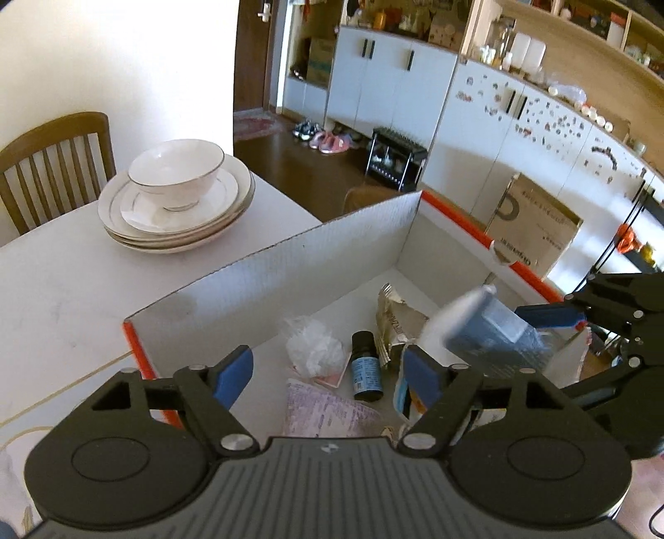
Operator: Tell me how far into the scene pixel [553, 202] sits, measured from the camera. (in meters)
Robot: about 1.27 m
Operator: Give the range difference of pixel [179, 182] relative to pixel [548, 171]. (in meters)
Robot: about -0.95 m
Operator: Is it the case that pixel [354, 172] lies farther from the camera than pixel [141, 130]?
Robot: yes
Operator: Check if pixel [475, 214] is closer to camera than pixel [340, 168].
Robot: yes
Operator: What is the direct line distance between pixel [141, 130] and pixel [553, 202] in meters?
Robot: about 1.85 m
